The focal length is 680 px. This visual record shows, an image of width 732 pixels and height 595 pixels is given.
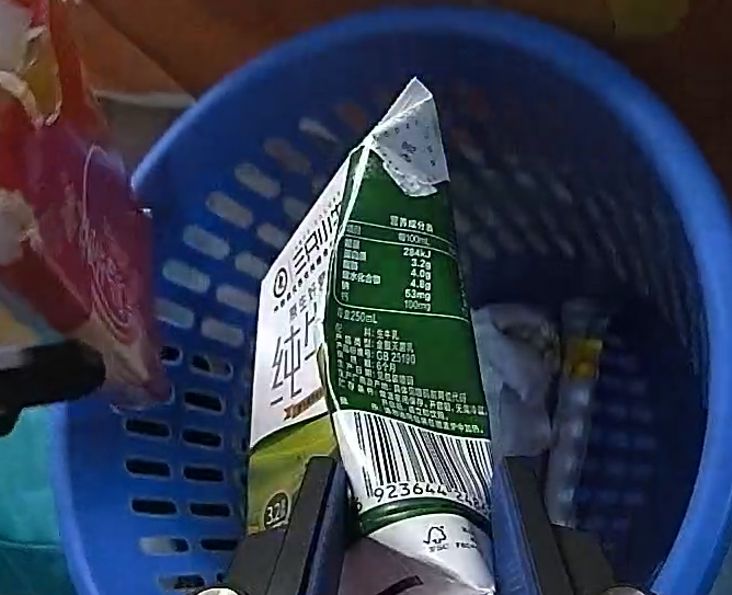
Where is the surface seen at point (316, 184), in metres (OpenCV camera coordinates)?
(-0.023, -0.051, 0.302)

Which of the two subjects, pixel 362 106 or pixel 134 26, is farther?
pixel 134 26

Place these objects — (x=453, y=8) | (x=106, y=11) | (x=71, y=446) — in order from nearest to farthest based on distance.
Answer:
1. (x=453, y=8)
2. (x=71, y=446)
3. (x=106, y=11)

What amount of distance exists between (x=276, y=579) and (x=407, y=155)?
105 millimetres

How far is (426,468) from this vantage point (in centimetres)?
12.1

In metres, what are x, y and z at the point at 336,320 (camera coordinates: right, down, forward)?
(-0.006, 0.005, 0.135)

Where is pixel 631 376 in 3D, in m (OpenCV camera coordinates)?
(0.150, 0.045, 0.361)

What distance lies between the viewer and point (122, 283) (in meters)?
0.159

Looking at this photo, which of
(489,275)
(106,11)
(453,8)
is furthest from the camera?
(489,275)

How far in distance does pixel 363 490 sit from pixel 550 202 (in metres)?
0.216

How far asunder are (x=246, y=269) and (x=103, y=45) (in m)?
0.192

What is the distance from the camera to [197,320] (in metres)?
0.310

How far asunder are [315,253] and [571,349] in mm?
260

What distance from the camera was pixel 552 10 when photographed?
0.596 ft

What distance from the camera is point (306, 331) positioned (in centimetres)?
14.0

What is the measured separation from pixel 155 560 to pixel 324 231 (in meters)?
0.176

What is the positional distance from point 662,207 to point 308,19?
0.523ft

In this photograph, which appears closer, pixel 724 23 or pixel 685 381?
pixel 724 23

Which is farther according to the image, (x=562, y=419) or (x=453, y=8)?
(x=562, y=419)

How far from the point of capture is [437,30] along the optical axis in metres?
0.203

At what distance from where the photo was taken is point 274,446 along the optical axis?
14.2 cm

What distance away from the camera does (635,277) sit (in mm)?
321

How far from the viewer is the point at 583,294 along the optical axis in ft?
1.255
